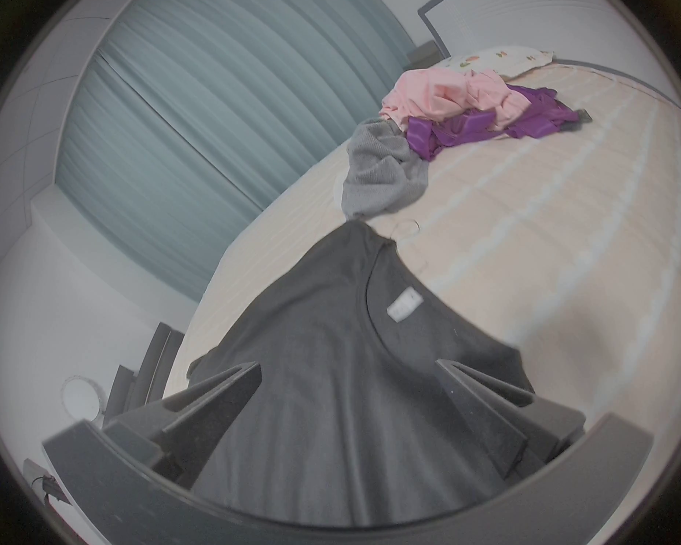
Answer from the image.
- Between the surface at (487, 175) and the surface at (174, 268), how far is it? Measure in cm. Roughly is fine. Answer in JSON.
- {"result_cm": 263}
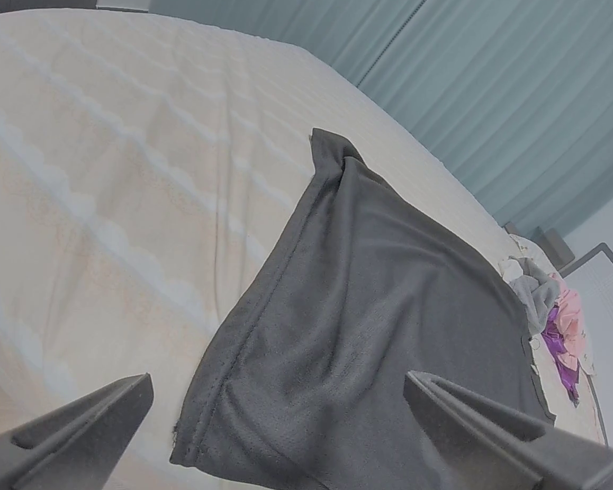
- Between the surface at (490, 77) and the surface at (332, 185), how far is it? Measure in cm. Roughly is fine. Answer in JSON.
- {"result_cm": 159}
